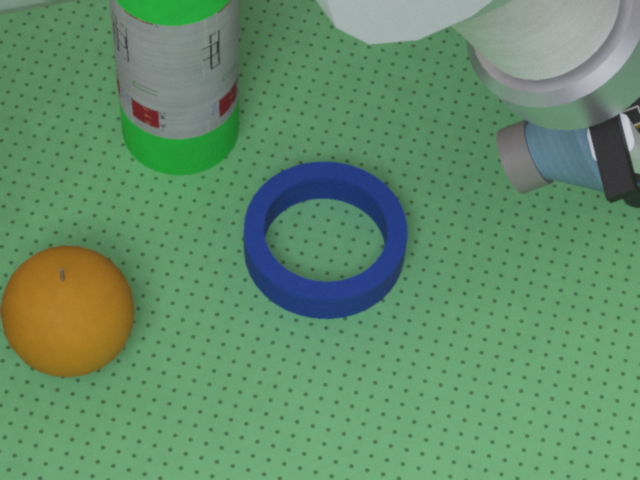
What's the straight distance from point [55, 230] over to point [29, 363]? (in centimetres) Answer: 11.6 centimetres
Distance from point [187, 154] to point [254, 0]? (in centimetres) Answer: 15.2 centimetres
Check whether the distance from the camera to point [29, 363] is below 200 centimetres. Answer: yep
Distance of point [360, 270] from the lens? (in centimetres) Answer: 114.0 centimetres
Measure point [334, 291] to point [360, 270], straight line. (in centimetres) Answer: 4.2 centimetres
